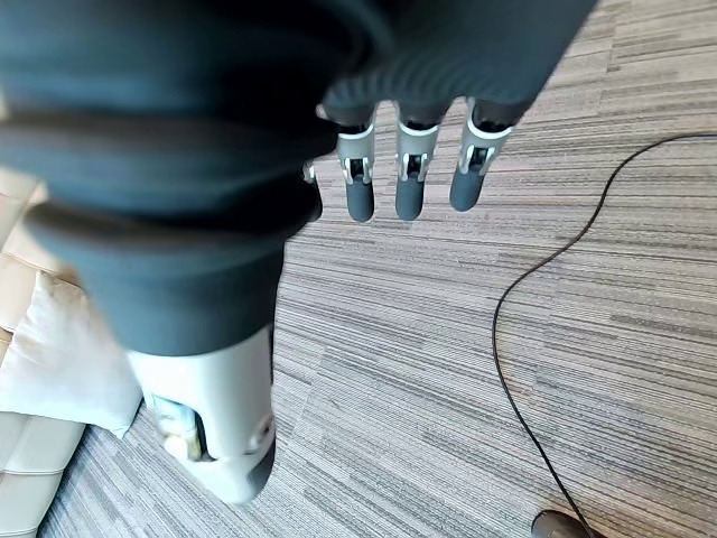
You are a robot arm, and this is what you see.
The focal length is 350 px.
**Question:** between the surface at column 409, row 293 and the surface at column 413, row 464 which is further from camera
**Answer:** The surface at column 409, row 293 sits farther back.

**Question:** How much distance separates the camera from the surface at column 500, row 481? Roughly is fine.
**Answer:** It's 23 inches away.

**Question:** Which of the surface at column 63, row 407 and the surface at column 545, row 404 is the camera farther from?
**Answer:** The surface at column 63, row 407 lies farther out.

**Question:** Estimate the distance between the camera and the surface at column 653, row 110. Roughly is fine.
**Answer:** 25 inches.

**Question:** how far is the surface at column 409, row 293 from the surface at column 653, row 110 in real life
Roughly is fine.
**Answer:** Just about 22 inches.

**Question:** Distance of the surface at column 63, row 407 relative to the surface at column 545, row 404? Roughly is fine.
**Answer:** My estimate is 48 inches.

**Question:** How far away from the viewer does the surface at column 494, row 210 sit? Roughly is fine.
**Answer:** The camera is 29 inches from the surface at column 494, row 210.

